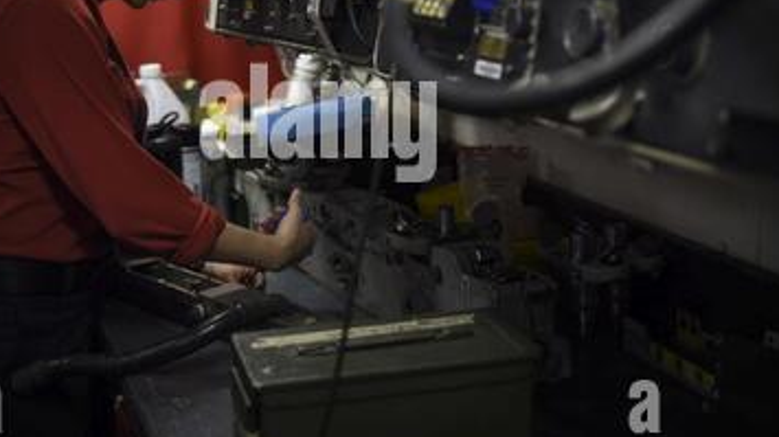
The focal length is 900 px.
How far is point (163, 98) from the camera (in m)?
2.635
